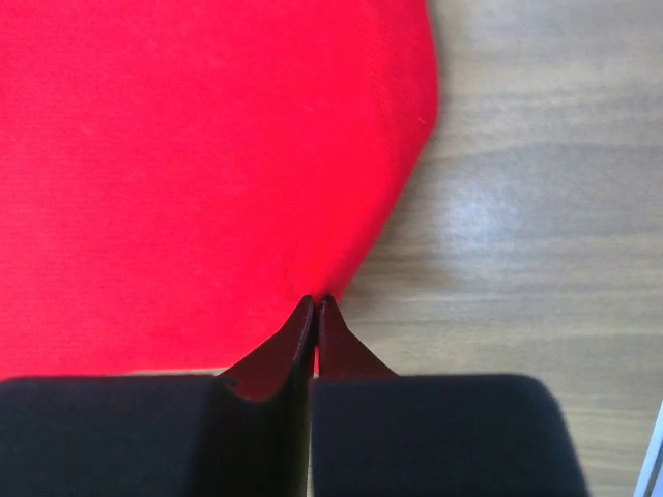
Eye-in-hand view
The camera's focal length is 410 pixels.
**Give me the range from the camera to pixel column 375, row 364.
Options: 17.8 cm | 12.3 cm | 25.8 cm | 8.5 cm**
8.5 cm

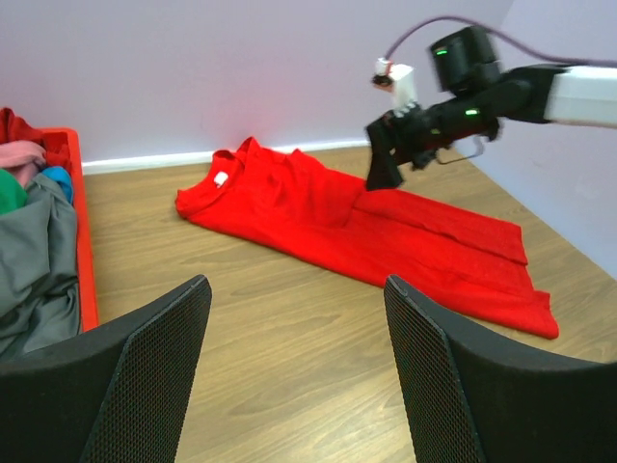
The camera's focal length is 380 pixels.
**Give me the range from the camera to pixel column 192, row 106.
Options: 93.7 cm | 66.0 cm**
66.0 cm

